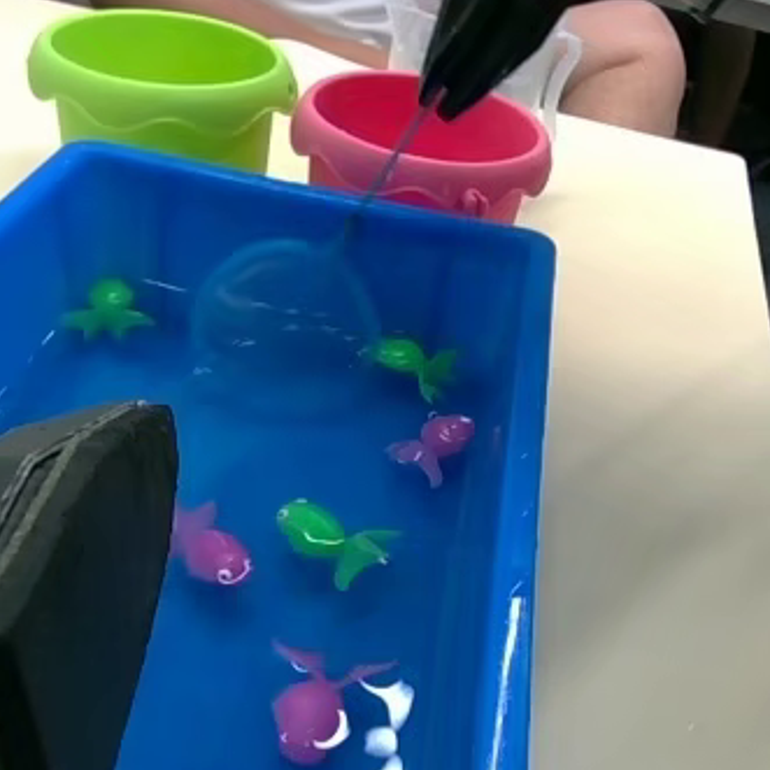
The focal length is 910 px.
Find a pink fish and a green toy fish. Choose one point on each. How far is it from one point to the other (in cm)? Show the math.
Pink fish: at (308, 710), depth ≈ 22.7 cm
Green toy fish: at (396, 352), depth ≈ 35.2 cm
Offset across the image ≈ 10.9 cm
Depth offset = 35.2 - 22.7 = 12.5 cm
Distance = sqrt(offset across the image^2 + depth offset^2) = sqrt(10.9^2 + 12.5^2) = 16.6 cm
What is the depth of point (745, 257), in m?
0.538
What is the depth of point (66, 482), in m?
0.069
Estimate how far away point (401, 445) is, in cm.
32.3
